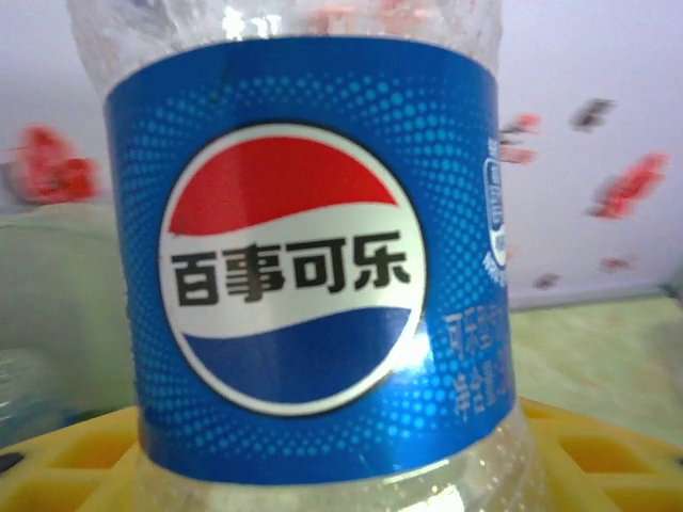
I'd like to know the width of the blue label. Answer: Maybe 0.057 meters.
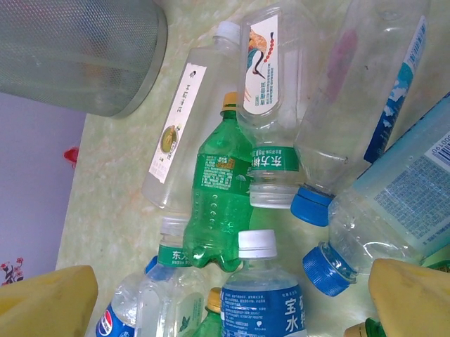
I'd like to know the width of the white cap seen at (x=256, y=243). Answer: Maybe 0.021 meters.
